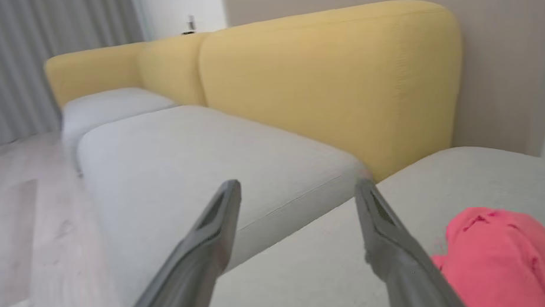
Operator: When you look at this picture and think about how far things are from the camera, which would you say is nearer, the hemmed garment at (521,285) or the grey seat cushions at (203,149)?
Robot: The hemmed garment
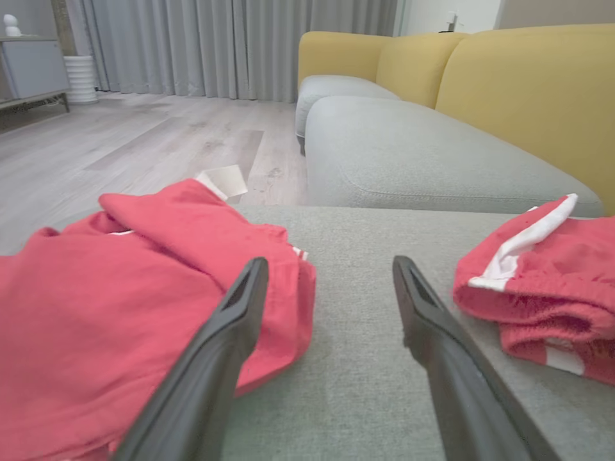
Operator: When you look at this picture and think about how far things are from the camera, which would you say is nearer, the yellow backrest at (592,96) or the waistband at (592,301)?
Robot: The waistband
